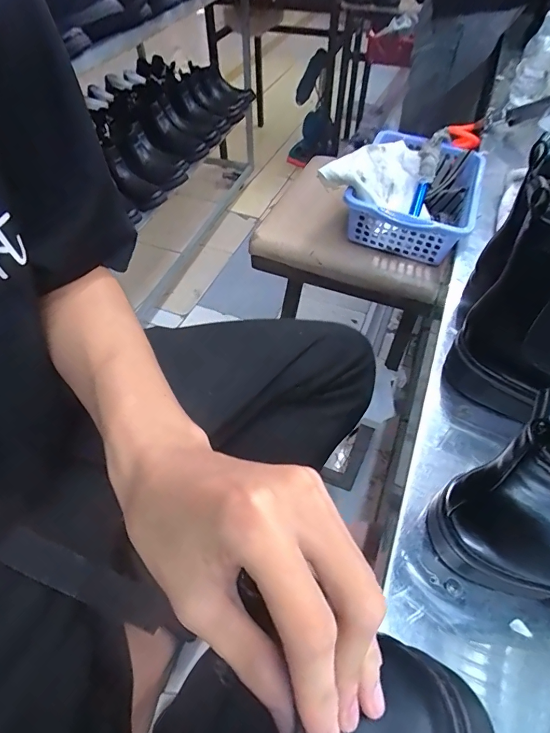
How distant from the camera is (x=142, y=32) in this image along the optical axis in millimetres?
1020

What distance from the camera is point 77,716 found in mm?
244

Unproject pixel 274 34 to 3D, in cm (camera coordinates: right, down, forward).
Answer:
(-0.1, -157.8, 193.1)

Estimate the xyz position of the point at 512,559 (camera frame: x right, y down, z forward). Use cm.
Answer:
(14.0, 11.4, 23.9)

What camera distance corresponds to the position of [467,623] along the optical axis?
27.0 centimetres

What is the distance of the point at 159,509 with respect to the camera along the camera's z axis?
15.7cm

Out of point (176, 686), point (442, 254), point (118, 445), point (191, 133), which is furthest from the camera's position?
point (191, 133)

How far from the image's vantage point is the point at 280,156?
2015 millimetres

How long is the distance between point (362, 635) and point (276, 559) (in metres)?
0.04

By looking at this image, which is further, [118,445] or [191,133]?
[191,133]

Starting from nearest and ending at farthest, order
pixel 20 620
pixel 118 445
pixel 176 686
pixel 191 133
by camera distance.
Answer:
pixel 118 445
pixel 20 620
pixel 176 686
pixel 191 133

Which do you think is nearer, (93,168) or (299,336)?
(93,168)

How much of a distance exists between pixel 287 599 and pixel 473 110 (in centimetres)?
122.6

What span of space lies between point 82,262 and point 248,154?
5.839 feet

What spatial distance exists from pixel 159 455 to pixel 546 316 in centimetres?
29.0

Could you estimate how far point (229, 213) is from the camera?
5.679 feet

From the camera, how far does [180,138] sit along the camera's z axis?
129.0 centimetres

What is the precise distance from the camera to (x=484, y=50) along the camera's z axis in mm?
956

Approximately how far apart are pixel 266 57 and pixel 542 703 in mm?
2497

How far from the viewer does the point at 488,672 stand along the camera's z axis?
0.25m

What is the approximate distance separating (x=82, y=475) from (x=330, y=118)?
1.90 meters

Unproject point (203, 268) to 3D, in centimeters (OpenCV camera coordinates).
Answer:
(-27.7, -37.9, 156.5)

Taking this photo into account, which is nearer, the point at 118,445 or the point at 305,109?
the point at 118,445
